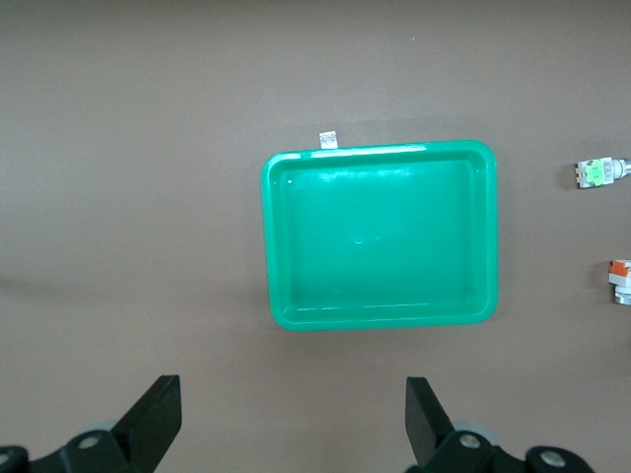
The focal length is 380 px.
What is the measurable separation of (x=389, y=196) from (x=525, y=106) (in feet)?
0.753

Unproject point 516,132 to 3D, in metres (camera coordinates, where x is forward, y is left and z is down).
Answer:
(0.548, -0.285, -0.156)

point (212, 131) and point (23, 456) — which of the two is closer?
point (23, 456)

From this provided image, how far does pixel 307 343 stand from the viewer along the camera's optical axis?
1.987ft

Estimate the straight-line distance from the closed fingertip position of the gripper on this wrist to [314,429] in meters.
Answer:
0.523

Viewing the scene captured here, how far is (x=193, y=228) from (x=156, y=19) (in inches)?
12.17

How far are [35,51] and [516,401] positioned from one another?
913 mm

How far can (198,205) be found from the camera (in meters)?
0.585

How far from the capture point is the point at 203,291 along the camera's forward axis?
60.3 centimetres

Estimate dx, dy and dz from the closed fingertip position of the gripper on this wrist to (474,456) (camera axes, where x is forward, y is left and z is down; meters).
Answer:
(-0.066, -0.051, -0.006)

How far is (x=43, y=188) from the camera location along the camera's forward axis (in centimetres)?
59.5

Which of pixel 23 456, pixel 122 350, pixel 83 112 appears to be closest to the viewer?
pixel 23 456

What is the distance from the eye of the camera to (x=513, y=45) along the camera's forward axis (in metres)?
0.532

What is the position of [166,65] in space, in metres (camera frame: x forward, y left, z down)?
(0.560, 0.225, -0.259)

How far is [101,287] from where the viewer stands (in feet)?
2.006

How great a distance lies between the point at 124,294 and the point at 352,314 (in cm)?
36.5

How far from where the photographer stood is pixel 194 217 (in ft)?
1.930

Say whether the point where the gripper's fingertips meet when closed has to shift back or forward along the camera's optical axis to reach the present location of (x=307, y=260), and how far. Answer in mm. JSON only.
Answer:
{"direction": "forward", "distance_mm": 422}

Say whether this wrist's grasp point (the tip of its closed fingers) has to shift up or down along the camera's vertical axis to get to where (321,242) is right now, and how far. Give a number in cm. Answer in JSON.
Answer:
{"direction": "up", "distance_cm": 5.9}

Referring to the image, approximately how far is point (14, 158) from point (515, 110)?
76.0 cm

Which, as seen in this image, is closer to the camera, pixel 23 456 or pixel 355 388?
pixel 23 456

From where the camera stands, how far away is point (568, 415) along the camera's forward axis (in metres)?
0.601

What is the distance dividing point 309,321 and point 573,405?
0.441 metres

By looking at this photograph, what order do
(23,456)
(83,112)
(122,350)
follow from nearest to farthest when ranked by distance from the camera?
(23,456) → (83,112) → (122,350)

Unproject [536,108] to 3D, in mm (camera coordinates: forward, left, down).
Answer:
(543, -313, -189)

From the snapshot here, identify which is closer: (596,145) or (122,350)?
(596,145)

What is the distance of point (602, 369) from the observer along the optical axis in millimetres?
588
